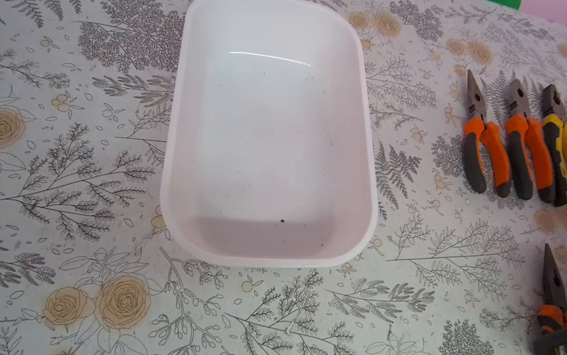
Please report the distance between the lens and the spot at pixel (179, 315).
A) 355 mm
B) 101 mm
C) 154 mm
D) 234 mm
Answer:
D
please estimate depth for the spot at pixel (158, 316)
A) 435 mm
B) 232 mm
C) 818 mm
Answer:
B
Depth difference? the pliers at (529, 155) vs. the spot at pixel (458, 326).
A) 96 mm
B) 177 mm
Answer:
A
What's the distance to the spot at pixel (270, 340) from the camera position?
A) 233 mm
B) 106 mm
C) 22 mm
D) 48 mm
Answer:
A
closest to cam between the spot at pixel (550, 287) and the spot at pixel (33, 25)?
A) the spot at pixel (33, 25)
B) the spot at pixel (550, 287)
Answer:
B
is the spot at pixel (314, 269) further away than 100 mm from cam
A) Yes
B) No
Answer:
A
